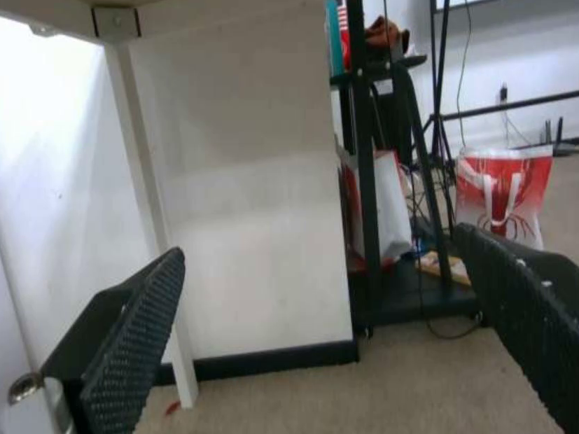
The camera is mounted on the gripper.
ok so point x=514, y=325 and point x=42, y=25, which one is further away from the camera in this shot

Point x=42, y=25.

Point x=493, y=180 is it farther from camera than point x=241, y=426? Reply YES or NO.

YES.

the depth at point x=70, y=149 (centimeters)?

About 87 cm.

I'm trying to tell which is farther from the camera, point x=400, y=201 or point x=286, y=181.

Point x=400, y=201.

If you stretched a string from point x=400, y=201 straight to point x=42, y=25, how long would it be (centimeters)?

About 95 cm.

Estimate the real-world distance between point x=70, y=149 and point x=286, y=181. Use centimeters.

About 56 cm.

